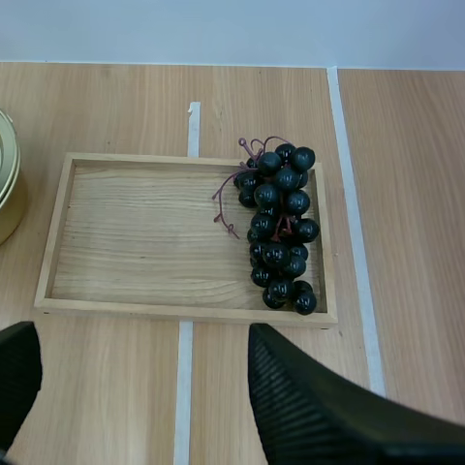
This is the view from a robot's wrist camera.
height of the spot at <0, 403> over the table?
9.7 inches
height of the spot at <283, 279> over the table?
1.8 inches
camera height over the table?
13.6 inches
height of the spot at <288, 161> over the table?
2.5 inches
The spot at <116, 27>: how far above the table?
2.0 inches
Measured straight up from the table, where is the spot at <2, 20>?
2.2 inches
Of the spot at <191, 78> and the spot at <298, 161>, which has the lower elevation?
the spot at <191, 78>
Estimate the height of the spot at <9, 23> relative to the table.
2.1 inches
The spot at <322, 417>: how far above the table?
10.7 inches
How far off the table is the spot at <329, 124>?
0.0 inches
